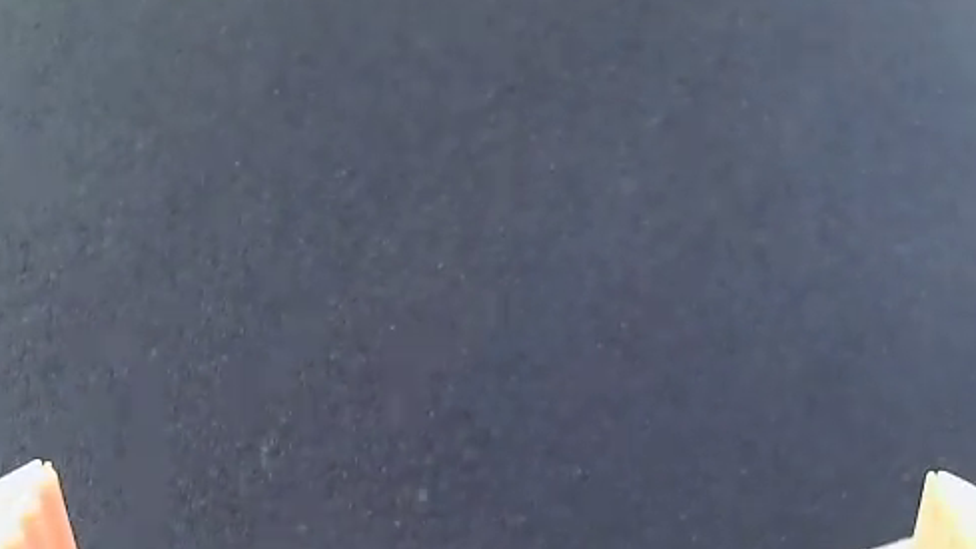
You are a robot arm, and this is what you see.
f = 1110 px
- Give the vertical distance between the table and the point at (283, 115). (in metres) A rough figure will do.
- 0.00 m.
